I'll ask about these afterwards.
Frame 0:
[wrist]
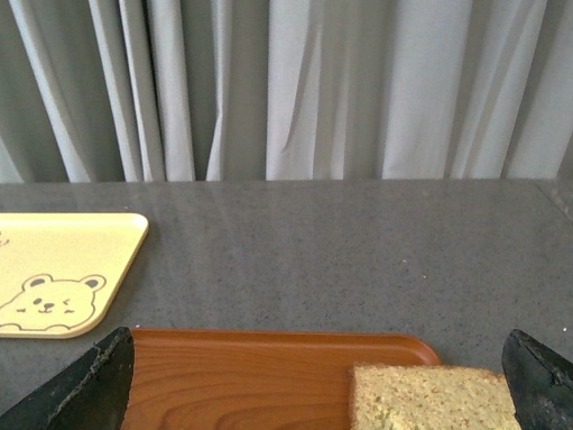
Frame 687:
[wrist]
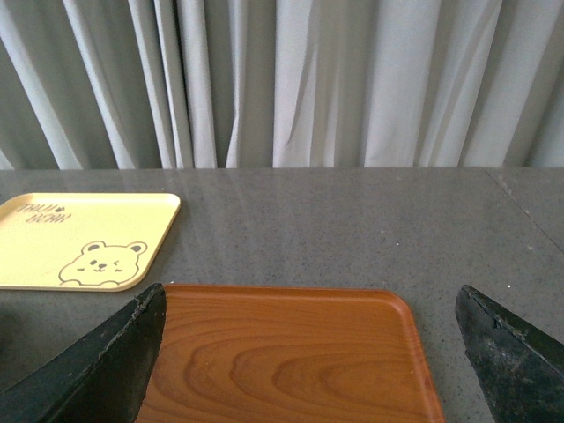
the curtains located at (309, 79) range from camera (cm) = 59.9
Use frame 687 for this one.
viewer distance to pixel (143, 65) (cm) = 60.7
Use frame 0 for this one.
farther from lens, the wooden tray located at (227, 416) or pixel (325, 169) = pixel (325, 169)
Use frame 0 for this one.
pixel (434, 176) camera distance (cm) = 70.2
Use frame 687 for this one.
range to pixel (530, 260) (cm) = 46.6
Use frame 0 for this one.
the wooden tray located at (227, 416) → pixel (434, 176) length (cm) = 50.3
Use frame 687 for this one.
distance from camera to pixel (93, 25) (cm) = 57.6
